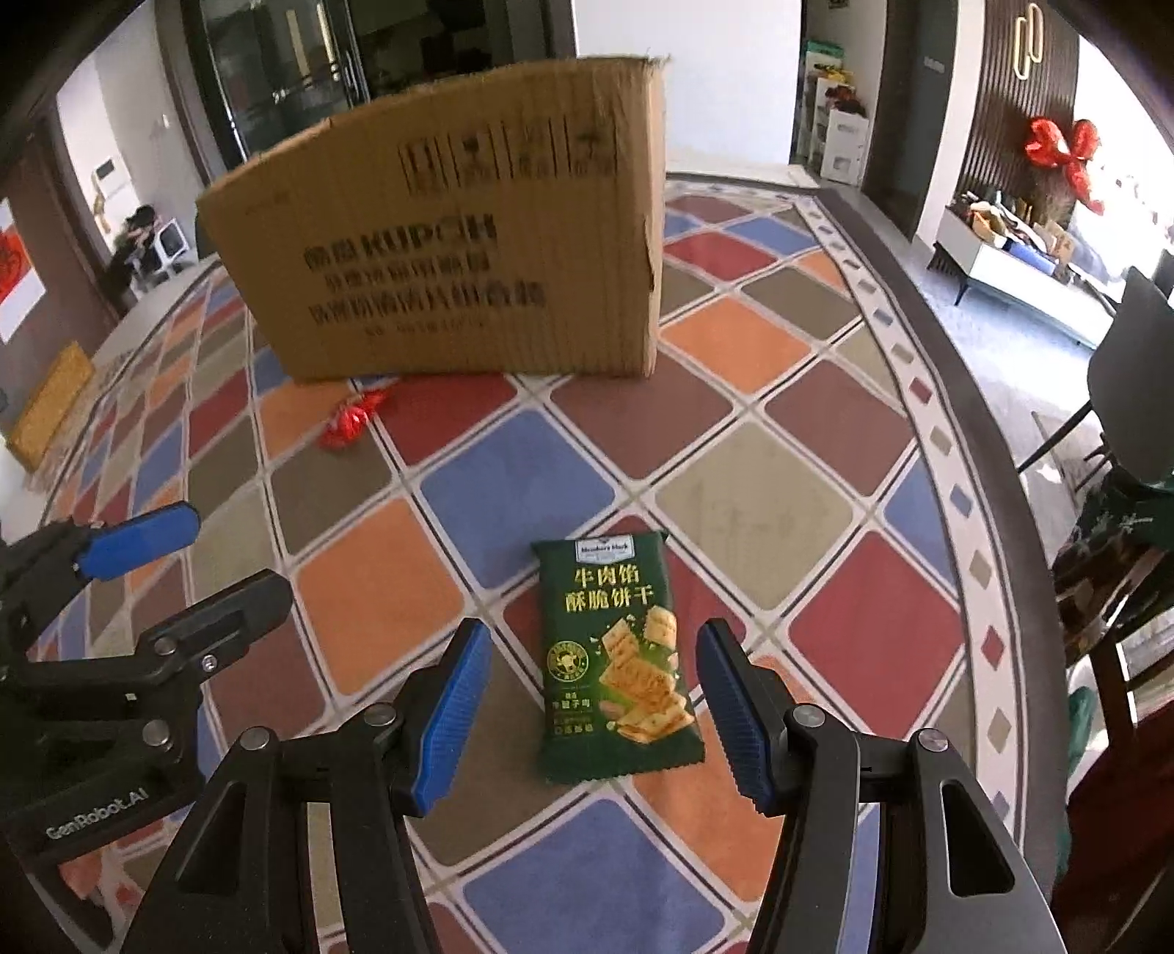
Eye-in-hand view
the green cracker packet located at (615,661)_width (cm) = 4.4
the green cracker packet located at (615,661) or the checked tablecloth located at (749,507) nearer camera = green cracker packet
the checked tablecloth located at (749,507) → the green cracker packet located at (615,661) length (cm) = 8.5
